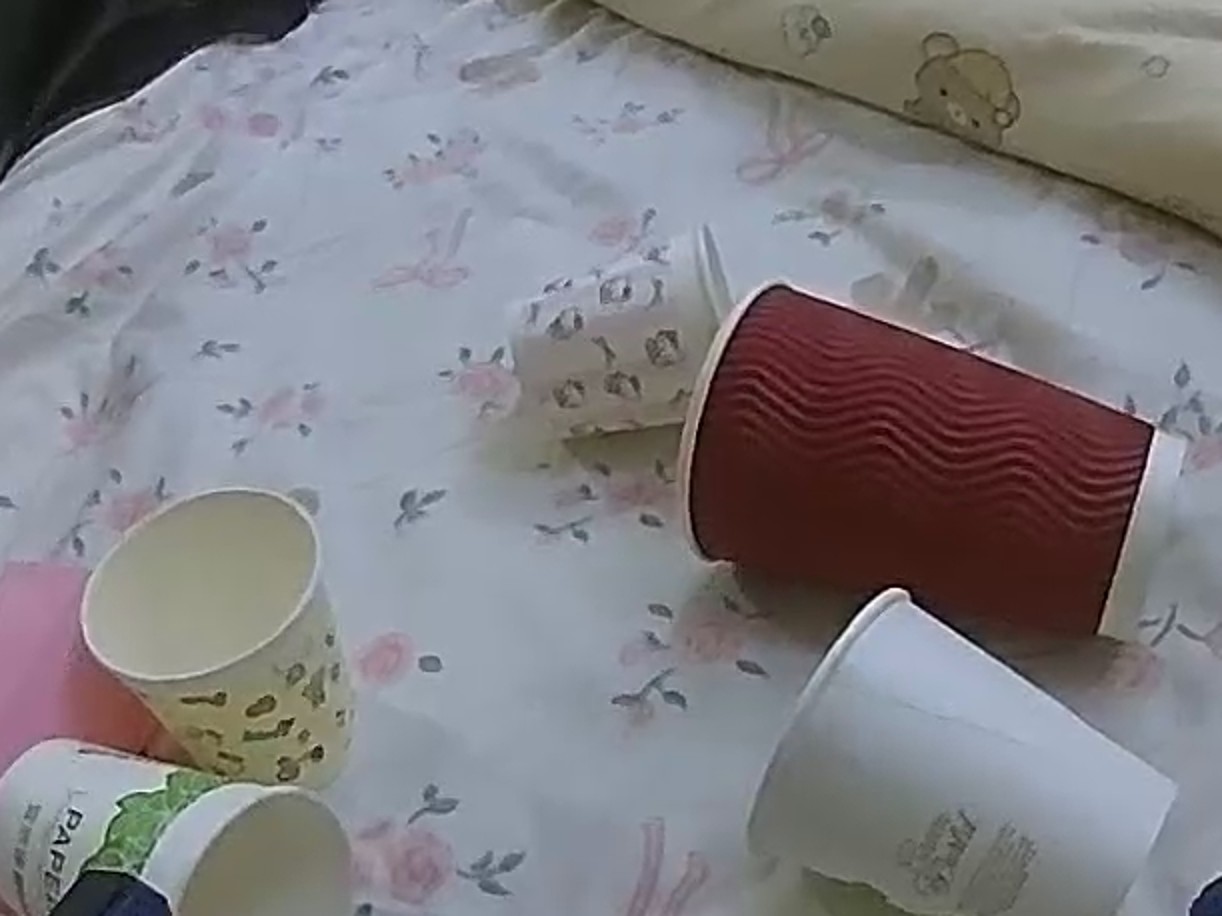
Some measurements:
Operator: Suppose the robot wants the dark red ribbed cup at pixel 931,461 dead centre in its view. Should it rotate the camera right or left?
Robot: right
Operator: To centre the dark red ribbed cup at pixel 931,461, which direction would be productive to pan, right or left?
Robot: right
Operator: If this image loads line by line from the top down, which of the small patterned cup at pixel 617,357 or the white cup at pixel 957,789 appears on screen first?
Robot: the small patterned cup
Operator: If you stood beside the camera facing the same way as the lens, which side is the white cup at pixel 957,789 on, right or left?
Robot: right
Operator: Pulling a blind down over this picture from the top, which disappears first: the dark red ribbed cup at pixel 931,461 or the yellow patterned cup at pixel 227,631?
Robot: the dark red ribbed cup
